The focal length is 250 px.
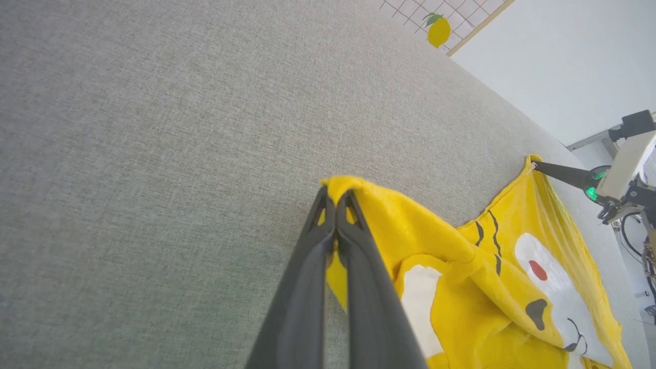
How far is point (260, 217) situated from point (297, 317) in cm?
10.5

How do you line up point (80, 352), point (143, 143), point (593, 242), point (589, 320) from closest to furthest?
point (80, 352)
point (143, 143)
point (589, 320)
point (593, 242)

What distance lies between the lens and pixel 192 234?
13.6 centimetres

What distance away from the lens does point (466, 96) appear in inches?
13.62

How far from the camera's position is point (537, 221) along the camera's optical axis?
0.999ft

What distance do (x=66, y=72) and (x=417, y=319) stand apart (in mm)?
269

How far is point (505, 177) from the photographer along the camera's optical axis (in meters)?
0.309

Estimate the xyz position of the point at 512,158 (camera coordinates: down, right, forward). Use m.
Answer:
(-0.024, 0.260, 0.342)

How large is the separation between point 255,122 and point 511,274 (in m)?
0.261

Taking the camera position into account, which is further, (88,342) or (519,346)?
(519,346)

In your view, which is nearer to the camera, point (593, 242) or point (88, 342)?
point (88, 342)

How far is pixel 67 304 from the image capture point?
105 mm

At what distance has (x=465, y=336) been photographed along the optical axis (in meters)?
0.189

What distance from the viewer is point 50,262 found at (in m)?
0.107

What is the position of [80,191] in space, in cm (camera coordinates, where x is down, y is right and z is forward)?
(0.8, -12.3, 12.0)

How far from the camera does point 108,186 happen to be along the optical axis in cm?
12.5

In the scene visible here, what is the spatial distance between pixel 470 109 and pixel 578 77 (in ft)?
4.062

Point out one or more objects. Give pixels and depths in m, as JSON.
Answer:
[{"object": "white wall", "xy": [563, 56], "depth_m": 0.991}, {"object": "lemon decoration", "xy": [438, 31], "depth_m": 0.818}]
